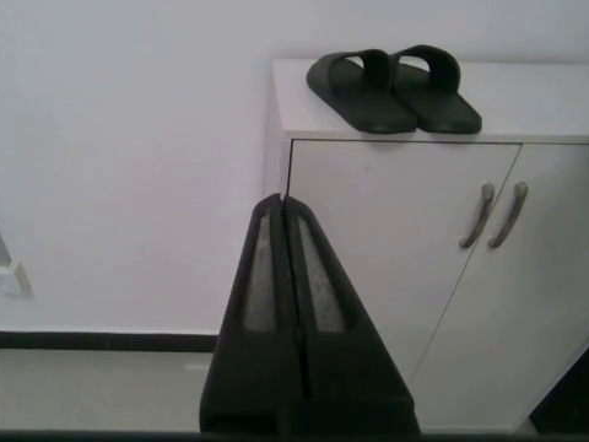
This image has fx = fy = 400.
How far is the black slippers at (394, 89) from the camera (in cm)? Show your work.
True size ≈ 14.5 cm
Edges: (312, 89), (457, 89)
Size in pixels = 457 - 312 = 145 px
Distance from the camera = focal length · true size / size in pixels = 400 · 14.5 / 145 = 40.0 cm
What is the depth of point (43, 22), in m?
0.506
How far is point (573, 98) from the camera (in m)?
0.445
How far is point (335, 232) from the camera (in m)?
0.405
